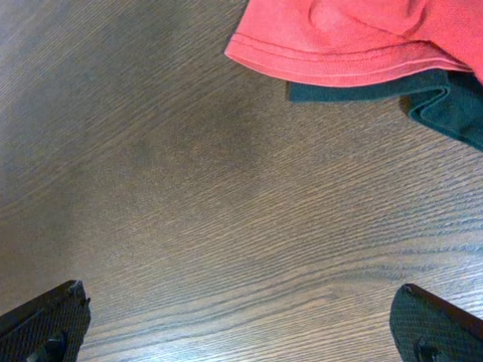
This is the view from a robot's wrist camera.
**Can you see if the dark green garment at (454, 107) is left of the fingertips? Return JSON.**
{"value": false}

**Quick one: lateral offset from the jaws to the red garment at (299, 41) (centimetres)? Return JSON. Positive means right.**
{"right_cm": 3.9}

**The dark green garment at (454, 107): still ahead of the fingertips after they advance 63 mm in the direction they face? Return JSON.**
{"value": true}

